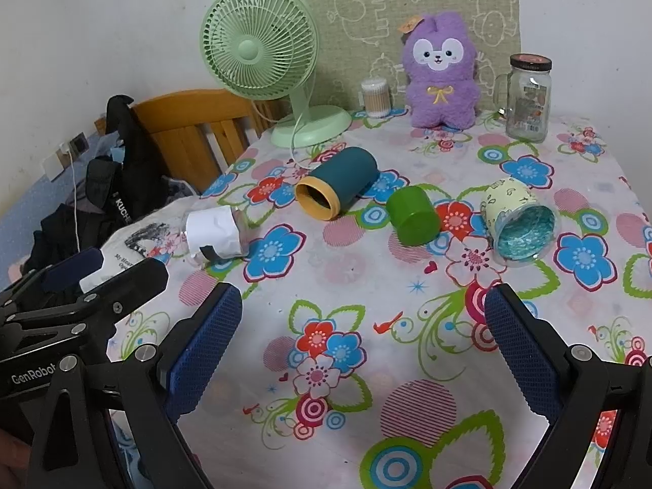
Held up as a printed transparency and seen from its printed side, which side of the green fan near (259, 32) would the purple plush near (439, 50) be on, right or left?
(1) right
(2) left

1

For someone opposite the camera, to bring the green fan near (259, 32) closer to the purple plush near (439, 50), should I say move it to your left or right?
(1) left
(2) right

1

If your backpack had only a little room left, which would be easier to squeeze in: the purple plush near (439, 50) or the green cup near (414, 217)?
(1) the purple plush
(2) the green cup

2

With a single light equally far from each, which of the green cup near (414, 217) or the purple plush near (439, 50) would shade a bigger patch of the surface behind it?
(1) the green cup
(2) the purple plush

2

